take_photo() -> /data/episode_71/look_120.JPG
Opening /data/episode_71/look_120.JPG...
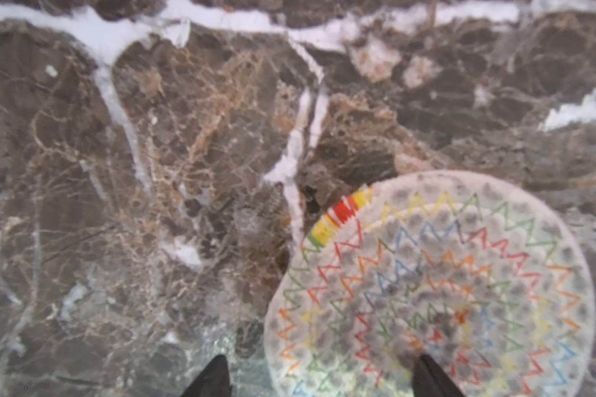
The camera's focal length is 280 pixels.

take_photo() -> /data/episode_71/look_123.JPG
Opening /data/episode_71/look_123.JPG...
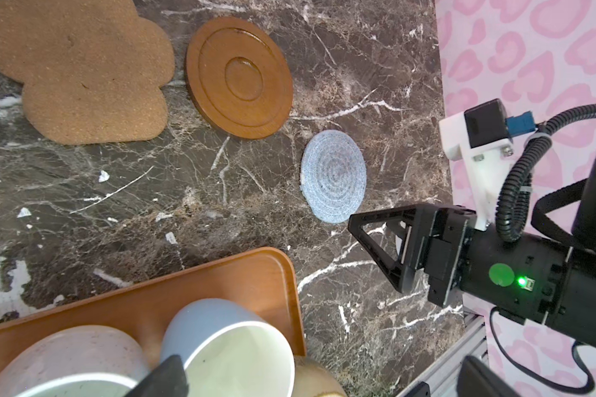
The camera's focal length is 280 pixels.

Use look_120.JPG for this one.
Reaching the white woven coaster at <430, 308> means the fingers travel 36 millimeters right, 20 millimeters up and 7 millimeters forward.
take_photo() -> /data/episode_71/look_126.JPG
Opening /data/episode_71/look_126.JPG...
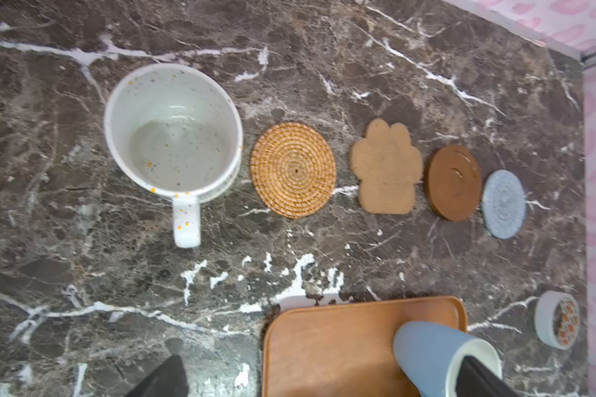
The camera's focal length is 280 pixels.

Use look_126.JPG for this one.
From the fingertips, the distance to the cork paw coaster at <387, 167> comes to 328 millimeters.
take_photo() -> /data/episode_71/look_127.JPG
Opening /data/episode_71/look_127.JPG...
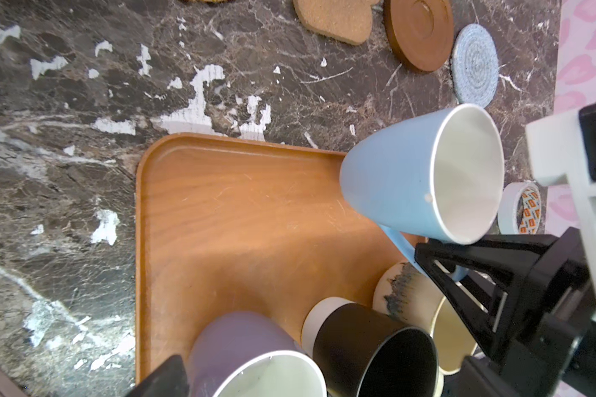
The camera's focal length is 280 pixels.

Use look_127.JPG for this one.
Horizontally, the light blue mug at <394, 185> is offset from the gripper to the right.
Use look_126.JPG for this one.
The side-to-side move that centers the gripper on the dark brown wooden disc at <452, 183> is 210 millimeters right.
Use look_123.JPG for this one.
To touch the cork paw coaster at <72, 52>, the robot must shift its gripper 179 millimeters left, 91 millimeters up and 178 millimeters forward.
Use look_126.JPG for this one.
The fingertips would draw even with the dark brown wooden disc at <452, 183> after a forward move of 342 millimeters.
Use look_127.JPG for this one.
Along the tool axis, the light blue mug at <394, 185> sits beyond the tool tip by 108 millimeters.
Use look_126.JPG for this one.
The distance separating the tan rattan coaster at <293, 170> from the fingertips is 265 millimeters.
